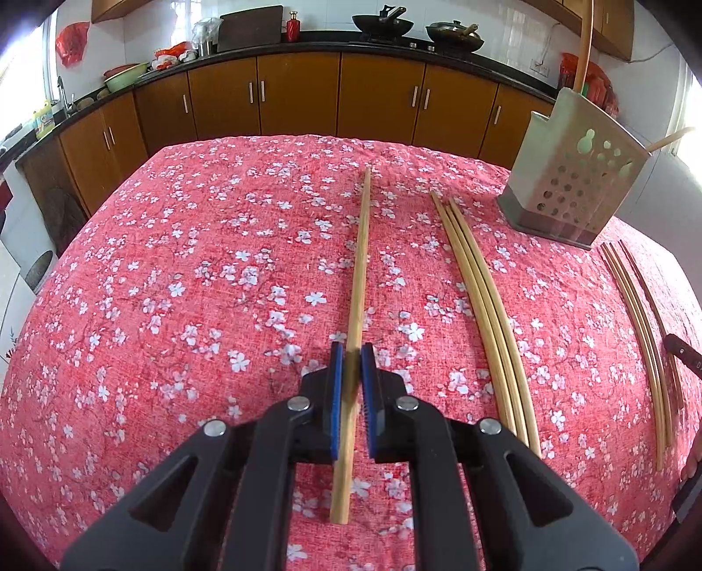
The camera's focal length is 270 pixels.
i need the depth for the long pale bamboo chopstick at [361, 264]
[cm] The depth is 16.7 cm.
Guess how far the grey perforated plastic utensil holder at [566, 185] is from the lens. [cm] About 17.0 cm from the camera.
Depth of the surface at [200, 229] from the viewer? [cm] 18.6 cm, roughly.
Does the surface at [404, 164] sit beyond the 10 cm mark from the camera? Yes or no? Yes.
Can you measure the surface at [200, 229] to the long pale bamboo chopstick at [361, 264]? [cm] Roughly 13.0 cm in a straight line.
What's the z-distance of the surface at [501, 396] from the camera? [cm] 11.7 cm or so.
